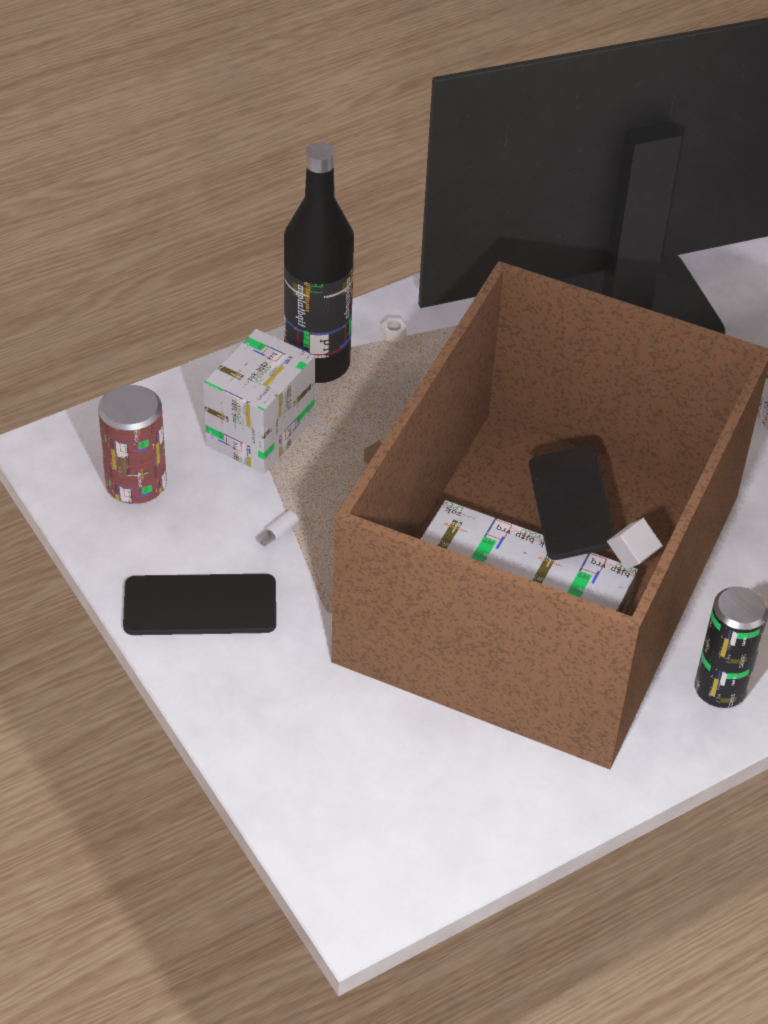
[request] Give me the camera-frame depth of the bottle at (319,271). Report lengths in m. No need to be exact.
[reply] Roughly 2.2m
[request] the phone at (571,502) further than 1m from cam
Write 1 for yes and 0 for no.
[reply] 1
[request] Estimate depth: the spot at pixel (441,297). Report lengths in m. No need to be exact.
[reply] Roughly 2.3m
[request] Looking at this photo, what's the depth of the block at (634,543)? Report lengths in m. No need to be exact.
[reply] Roughly 2.0m
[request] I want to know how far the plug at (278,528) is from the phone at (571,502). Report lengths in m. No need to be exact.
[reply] Roughly 0.3m
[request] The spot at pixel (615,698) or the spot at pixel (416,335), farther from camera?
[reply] The spot at pixel (416,335)
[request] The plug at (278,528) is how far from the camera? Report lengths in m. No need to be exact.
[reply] Roughly 2.2m
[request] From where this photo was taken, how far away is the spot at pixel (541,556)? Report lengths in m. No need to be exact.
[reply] Roughly 2.1m
